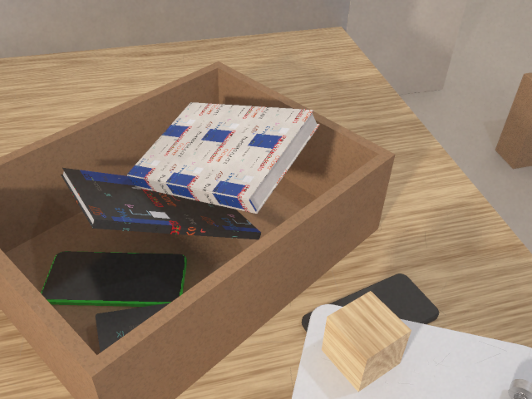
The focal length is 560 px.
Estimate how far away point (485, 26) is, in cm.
272.0
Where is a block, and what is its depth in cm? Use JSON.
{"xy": [365, 340], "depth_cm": 39.6}
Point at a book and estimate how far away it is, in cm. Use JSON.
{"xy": [225, 154], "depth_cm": 59.2}
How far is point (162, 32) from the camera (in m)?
1.07
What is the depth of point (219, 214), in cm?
66.3
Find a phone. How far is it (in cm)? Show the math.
Pixel: (115, 278)
Endpoints: (47, 277), (184, 280)
Size in the image = √((184 − 47)² + (280 − 277)²) = 137 px
Physical size ≈ 15.4 cm
Depth = focal length × physical size ÷ size in the image = 560 × 15.4 ÷ 137 = 62.9 cm
